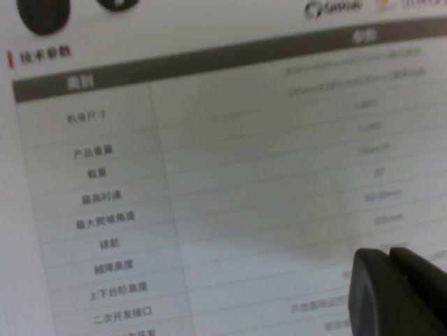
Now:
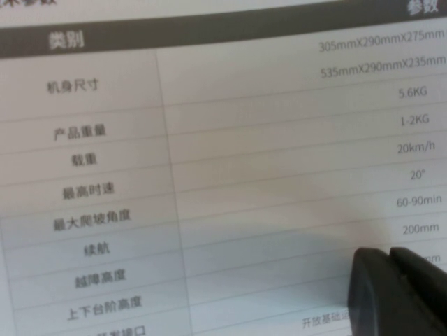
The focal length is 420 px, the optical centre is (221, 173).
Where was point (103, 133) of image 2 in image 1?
[111, 151]
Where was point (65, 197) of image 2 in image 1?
[84, 203]
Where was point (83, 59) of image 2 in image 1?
[93, 95]
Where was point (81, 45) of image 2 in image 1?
[91, 84]
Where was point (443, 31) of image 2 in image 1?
[384, 54]
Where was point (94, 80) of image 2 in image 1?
[102, 111]
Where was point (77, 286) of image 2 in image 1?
[96, 273]
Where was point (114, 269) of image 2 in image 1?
[124, 259]
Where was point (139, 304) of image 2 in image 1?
[145, 288]
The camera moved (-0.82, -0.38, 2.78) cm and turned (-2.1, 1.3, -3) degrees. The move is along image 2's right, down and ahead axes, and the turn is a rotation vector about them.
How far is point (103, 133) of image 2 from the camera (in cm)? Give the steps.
In image 1: (111, 151)
Lens distortion: small
Without the rotation = (111, 151) rotated by (2.1, -1.3, 3) degrees = (102, 129)
Parallax in y = 129 - 133 = -4 px, too small to triangulate
Depth by eye ≈ 10.9 cm
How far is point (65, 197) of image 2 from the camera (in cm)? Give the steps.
In image 1: (84, 203)
Lens distortion: small
Without the rotation = (84, 203) rotated by (2.1, -1.3, 3) degrees = (73, 180)
Parallax in y = 180 - 197 = -17 px
Pixels from centre = 180 - 173 = 7 px
Depth = (focal length × move down - pixels from centre × move ahead) / parallax = (420 × (-0.38) - 7 × 2.78) / (-17) = (-159.6 - 19.46) / (-17) = -179.06 / (-17) = 10.5 cm
